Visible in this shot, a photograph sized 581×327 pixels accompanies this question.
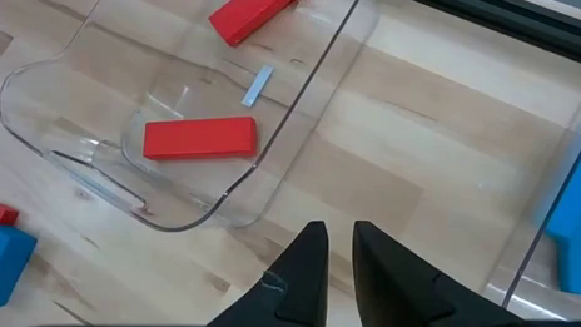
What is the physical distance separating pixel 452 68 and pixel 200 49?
0.701 ft

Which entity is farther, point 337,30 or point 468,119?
point 337,30

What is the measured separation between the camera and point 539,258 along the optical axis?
0.266 metres

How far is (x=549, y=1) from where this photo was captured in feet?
0.996

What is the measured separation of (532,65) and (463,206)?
0.121 m

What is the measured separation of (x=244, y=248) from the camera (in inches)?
12.28

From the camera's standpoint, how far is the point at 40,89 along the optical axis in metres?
0.391

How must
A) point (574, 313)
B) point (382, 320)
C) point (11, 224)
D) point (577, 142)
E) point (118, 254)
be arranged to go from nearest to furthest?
point (382, 320) → point (574, 313) → point (577, 142) → point (118, 254) → point (11, 224)

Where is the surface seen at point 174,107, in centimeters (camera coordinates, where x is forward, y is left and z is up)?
(35.5, 9.9, 4.8)

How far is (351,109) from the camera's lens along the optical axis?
32.2 centimetres

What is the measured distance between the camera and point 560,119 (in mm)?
286

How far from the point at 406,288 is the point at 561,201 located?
241mm

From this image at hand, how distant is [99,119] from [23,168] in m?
0.083

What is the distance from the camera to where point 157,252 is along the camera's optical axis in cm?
32.6

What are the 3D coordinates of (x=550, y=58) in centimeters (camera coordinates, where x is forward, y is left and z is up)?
(29.9, -19.7, 8.0)

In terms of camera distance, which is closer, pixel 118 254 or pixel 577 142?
pixel 577 142

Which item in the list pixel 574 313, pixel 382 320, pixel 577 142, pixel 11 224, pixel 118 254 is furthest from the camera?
pixel 11 224

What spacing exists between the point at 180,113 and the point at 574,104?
30.8cm

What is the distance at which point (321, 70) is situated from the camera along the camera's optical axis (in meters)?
0.336

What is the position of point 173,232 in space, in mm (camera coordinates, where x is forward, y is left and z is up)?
(327, 93, -55)

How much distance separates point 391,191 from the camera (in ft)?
0.983

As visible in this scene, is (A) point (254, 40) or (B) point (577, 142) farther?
(A) point (254, 40)

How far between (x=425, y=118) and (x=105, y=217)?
271 millimetres
